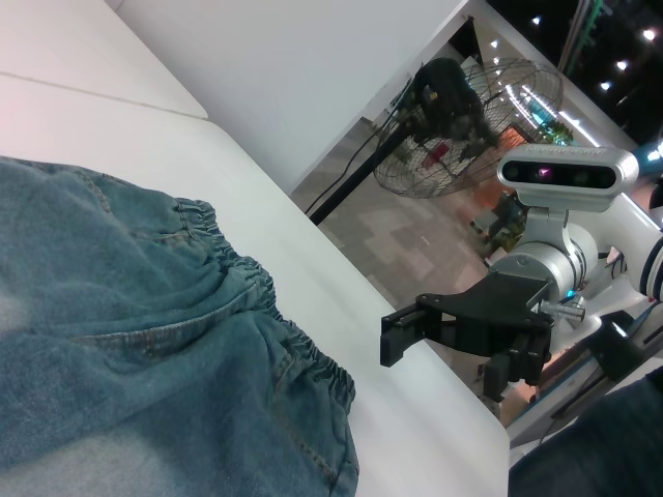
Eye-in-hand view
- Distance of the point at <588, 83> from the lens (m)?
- around 6.345 m
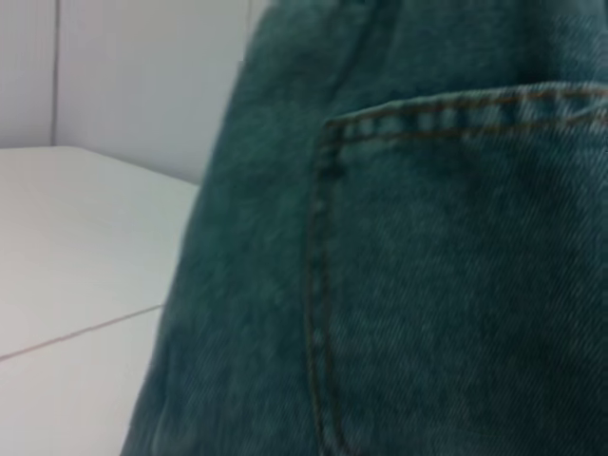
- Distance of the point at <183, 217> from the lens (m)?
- around 0.695 m
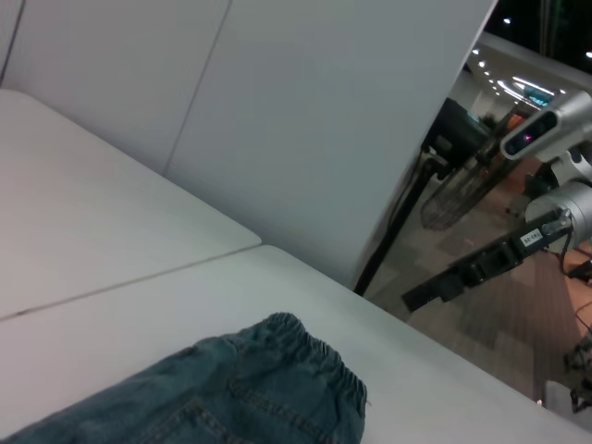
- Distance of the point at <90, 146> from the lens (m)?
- around 0.963 m
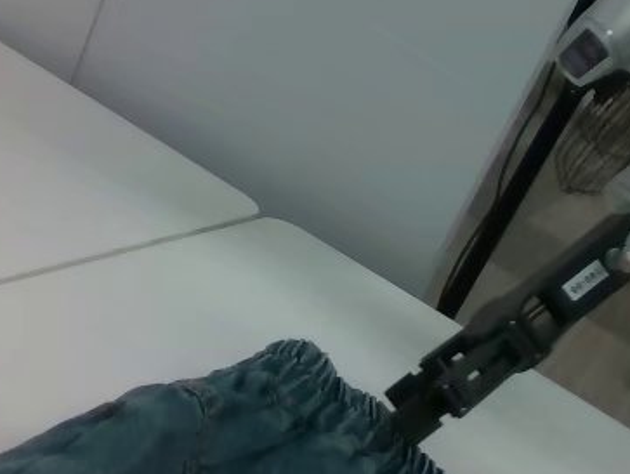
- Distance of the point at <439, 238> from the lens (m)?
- around 0.871 m
